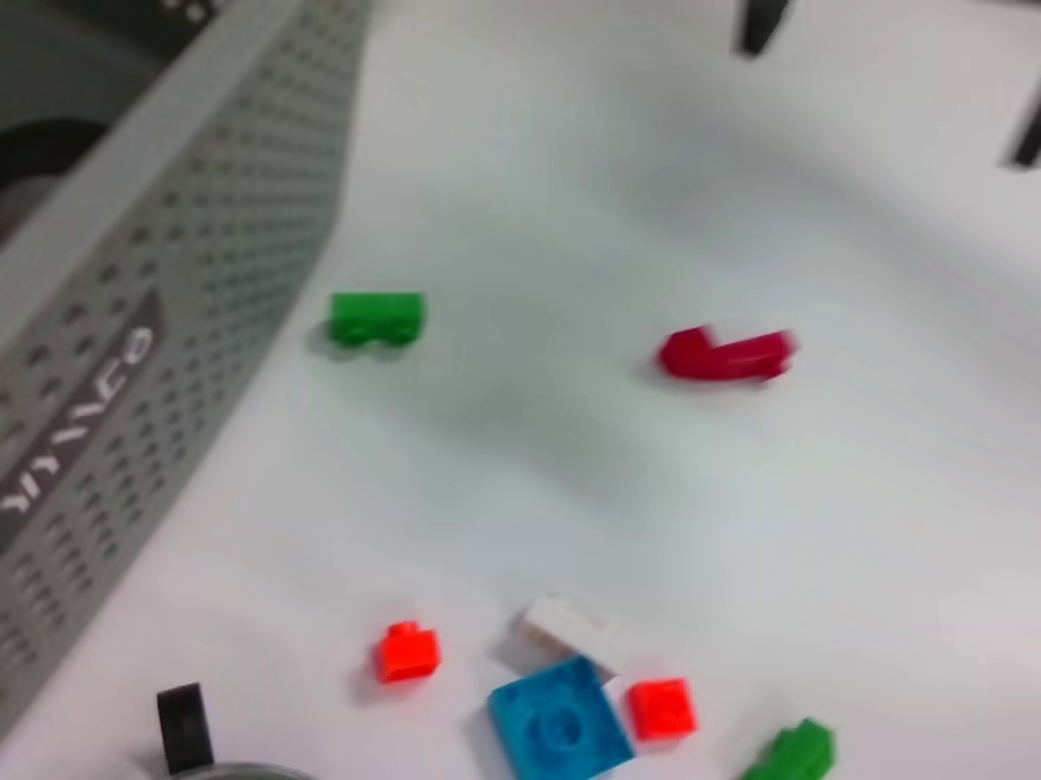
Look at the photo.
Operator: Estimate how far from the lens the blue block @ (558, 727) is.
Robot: About 28.1 centimetres
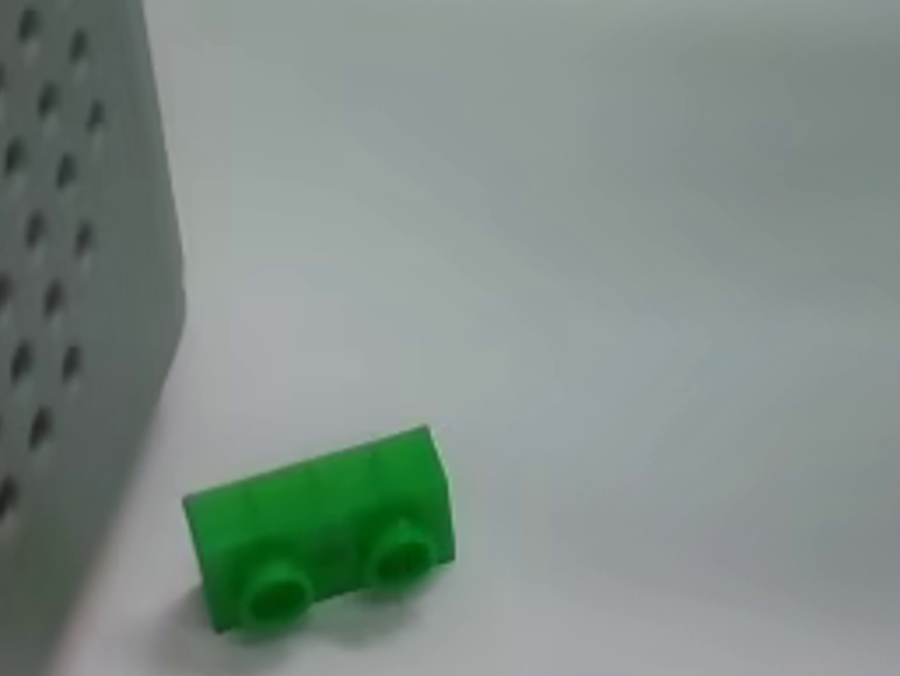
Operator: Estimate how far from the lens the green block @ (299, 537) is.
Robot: About 25.8 centimetres
